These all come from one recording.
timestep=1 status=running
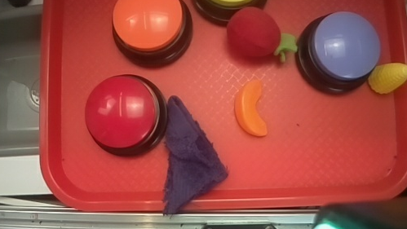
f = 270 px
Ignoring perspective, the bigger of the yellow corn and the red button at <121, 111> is the red button.
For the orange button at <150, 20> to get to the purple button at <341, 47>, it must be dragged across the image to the right.
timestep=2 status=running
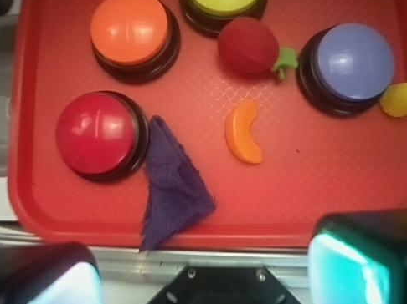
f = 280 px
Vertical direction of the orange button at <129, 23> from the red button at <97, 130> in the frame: up
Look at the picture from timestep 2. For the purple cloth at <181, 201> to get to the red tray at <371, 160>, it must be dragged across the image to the right.
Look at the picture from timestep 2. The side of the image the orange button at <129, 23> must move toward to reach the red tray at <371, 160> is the right.
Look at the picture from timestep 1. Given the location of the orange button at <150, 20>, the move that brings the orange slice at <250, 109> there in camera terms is 10.0 centimeters to the left, 8.5 centimeters up and 1.5 centimeters back.
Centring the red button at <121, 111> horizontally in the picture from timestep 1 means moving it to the right.
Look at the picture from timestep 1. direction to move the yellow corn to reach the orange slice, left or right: left
